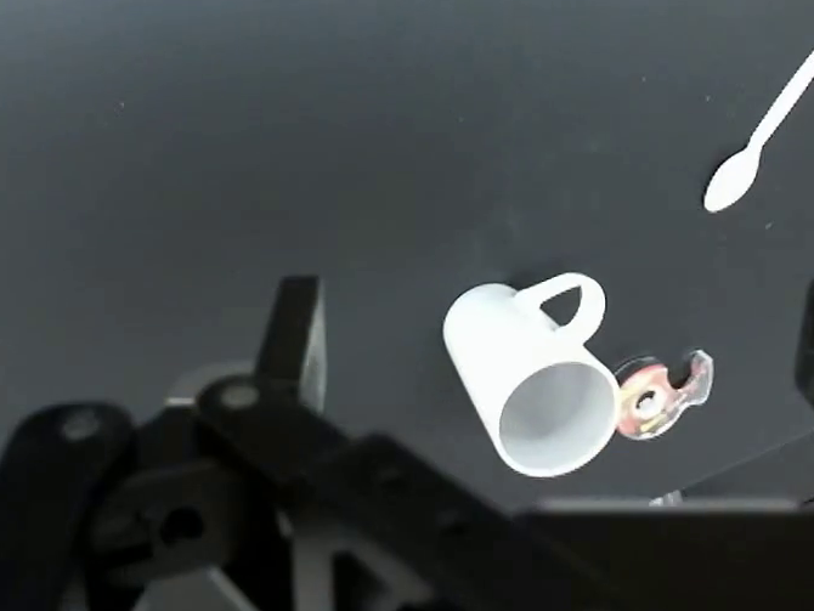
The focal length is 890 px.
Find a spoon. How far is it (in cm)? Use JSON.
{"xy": [733, 177], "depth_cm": 68.1}
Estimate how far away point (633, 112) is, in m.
0.642
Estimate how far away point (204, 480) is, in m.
0.112
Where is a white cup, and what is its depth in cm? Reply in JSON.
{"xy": [538, 420], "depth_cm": 59.7}
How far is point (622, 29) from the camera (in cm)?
61.9
